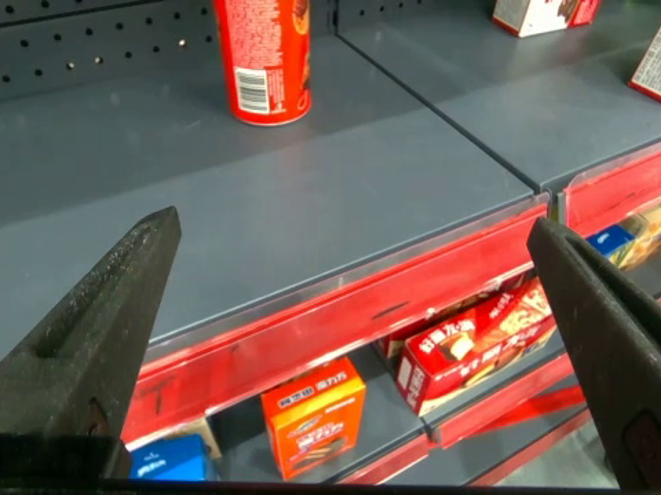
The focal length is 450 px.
- range to the spot at pixel column 316, row 230 (centimetres): 27.6
- shelf position in the image: column 289, row 179
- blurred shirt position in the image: Not visible
- the spot at pixel column 28, row 217 distance to camera (centimetres): 27.8
